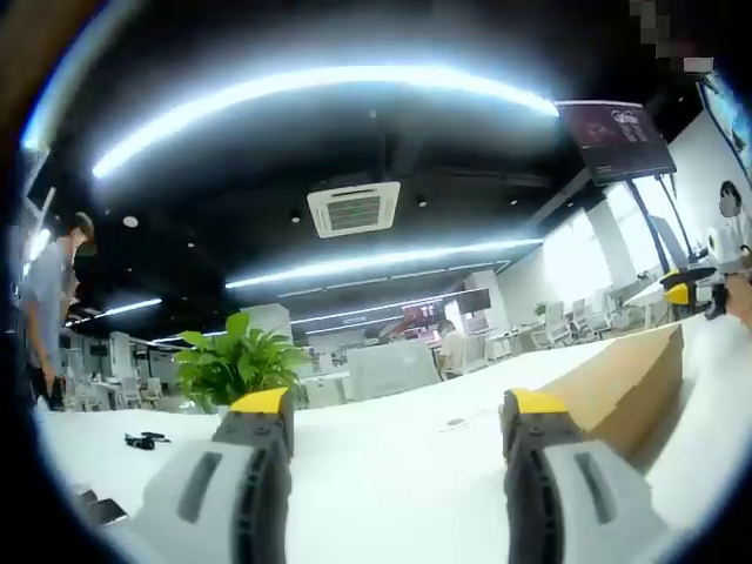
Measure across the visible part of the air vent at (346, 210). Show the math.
Actual size ~ 93.1 cm
Edge pixels: (312, 216), (396, 203)
Apparent size = sqrt((396 - 312)**2 + (216 - 203)**2) = 85 px
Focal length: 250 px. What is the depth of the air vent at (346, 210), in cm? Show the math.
Distance from the camera = focal length * actual size / apparent size = 250 * 93.1 / 85 = 273.8 cm
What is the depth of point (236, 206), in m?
2.149
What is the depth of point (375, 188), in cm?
231.6
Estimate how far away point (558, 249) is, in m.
4.502
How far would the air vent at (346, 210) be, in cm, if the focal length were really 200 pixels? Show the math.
Distance from the camera = focal length * actual size / apparent size = 200 * 93.1 / 85 = 219.1 cm
